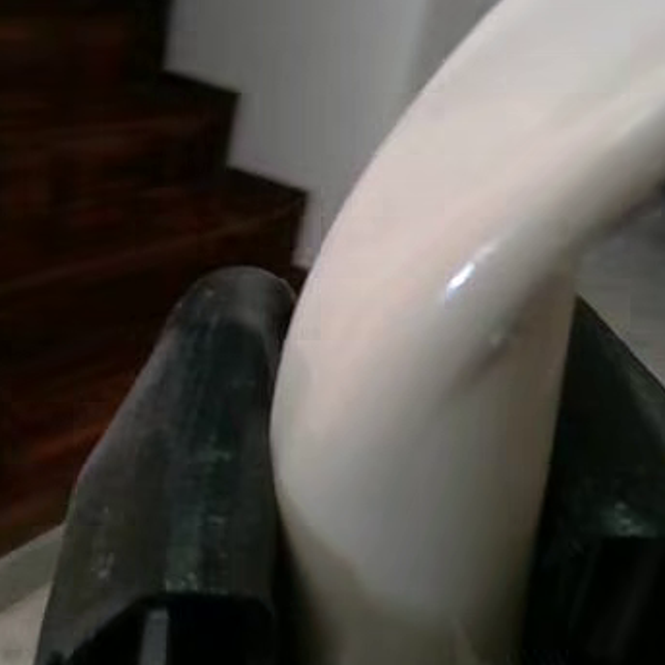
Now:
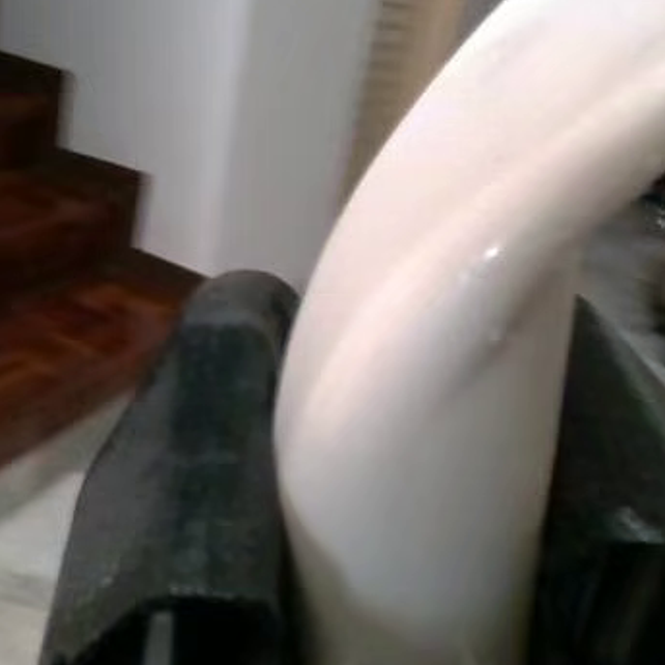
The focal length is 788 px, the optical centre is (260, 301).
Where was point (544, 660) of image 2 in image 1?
on the gripper
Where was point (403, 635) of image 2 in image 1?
moved
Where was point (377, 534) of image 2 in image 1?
moved
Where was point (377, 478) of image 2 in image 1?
moved
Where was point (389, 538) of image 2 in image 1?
moved
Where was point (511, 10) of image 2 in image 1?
on the gripper
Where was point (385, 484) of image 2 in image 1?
moved
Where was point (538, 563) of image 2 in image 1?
on the gripper
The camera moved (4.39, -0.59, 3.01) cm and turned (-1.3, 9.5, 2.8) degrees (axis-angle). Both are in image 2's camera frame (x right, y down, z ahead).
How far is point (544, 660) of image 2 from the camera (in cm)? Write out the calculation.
Match in image 1: it moves with the camera, so can't triangulate
Estimated depth ~ 6.3 cm
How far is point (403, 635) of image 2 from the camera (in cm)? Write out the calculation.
Match in image 1: it moved, so can't triangulate
Estimated depth ~ 6.0 cm
